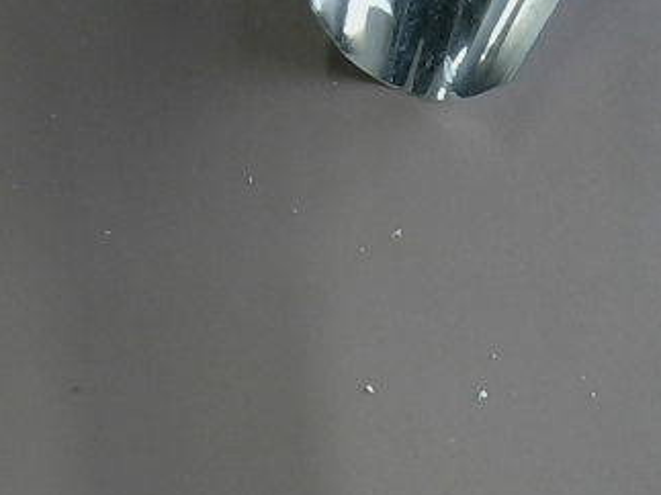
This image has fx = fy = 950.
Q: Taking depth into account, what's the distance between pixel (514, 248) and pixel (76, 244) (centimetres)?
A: Somewhere around 15.6 cm.
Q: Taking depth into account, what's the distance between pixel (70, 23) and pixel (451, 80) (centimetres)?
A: Somewhere around 13.6 cm.
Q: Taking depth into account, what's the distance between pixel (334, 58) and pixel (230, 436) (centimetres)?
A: Somewhere around 13.9 cm.
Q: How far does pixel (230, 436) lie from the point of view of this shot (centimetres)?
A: It's 34.2 cm away.
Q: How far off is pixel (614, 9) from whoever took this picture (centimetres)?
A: Estimated at 31.7 cm.
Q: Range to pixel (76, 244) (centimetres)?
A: Maybe 34.7 cm.
